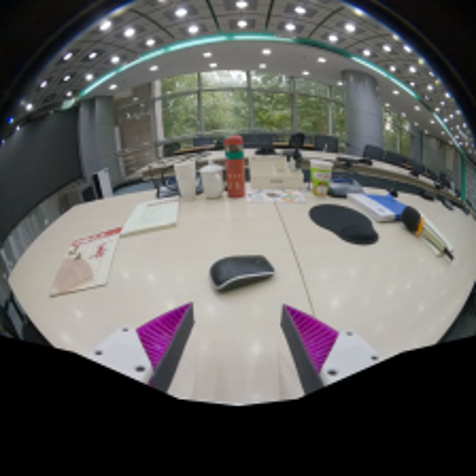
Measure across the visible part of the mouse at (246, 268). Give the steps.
Physical size ~ 9.9 cm
Endpoints: (213, 278), (269, 262)
Apparent size = sqrt((269 - 213)**2 + (278 - 262)**2) = 58 px
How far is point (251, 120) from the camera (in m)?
4.462
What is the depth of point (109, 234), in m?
0.476
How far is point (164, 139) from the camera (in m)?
4.568
